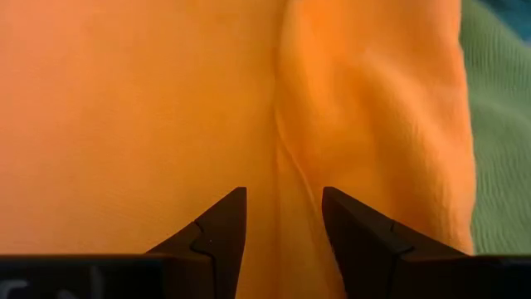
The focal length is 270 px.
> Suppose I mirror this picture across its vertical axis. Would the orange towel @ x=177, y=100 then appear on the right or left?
Right
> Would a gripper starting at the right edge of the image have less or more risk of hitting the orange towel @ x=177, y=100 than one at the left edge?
Less
